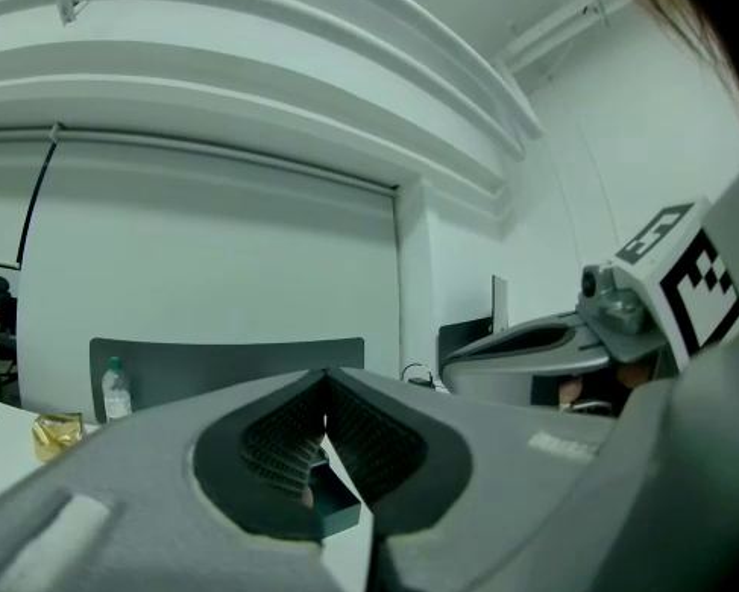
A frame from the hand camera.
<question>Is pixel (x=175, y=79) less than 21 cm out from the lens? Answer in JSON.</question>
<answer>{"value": false}</answer>
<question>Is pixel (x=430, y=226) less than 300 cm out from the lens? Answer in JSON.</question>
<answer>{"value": true}</answer>
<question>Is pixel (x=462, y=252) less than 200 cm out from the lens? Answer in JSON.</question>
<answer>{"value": true}</answer>
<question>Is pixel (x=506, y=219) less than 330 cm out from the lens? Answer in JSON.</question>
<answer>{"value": true}</answer>
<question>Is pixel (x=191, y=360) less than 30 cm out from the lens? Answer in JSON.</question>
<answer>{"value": false}</answer>
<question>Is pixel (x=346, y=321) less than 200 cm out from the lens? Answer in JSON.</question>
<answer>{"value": true}</answer>
